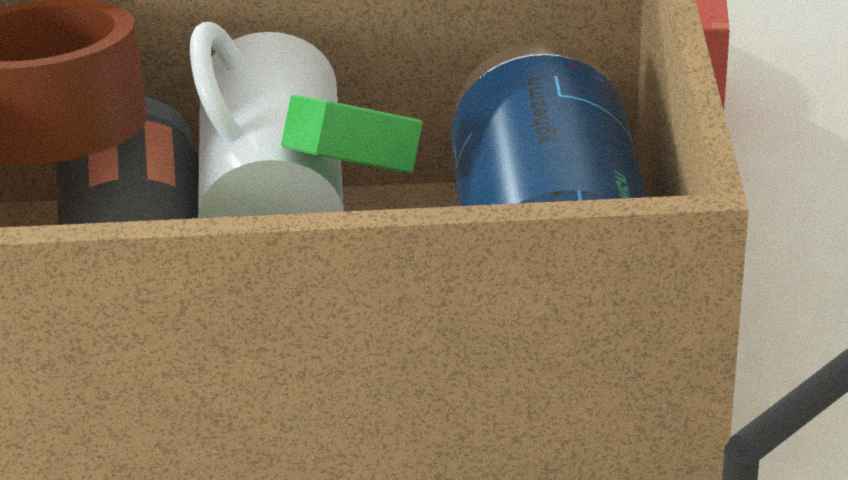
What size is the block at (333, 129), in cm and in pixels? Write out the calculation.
Physical span ≈ 6.2 cm
Endpoints: (286, 120), (417, 147)
Apparent span = √((417 - 286)² + (147 - 120)²) = 134 px
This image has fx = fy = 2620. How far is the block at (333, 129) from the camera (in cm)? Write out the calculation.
Depth = focal length × physical span / apparent span = 2620 × 6.2 / 134 = 121.2 cm
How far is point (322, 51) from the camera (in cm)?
133.7
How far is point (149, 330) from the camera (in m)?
1.122
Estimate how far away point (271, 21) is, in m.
1.324
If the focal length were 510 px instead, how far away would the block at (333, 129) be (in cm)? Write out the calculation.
Depth = focal length × physical span / apparent span = 510 × 6.2 / 134 = 23.6 cm
